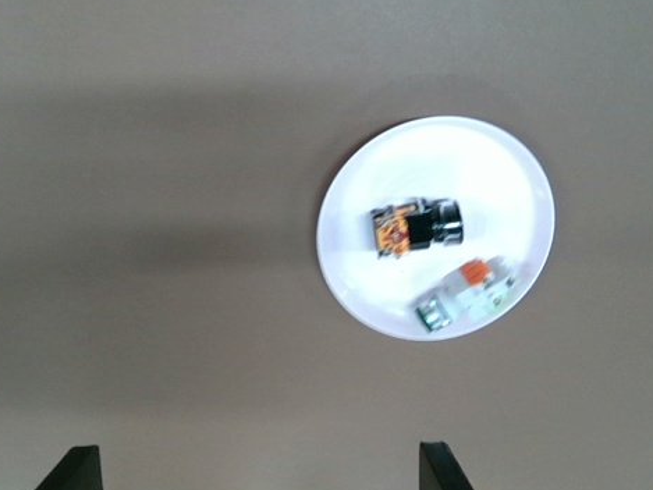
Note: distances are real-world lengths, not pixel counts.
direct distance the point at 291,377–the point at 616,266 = 29.6 centimeters
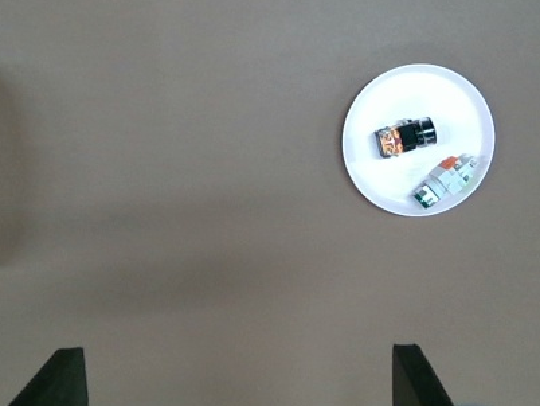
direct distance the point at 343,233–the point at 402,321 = 14.3 centimeters
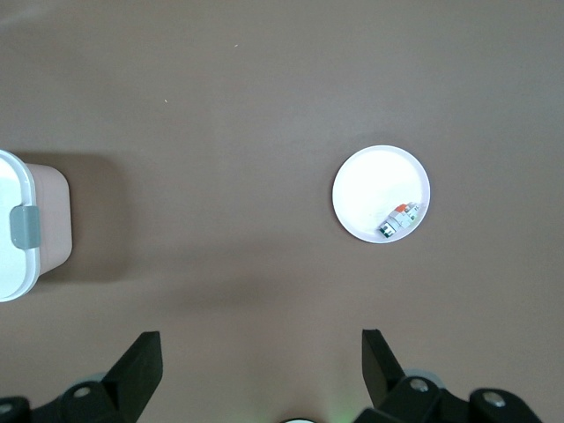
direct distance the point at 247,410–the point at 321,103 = 64.1 centimeters
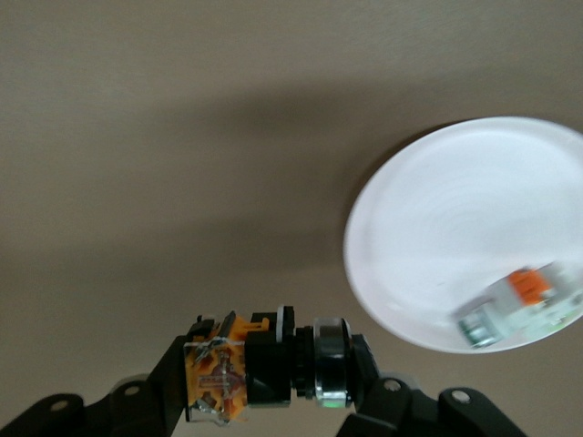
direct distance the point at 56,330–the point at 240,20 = 36.2 centimeters
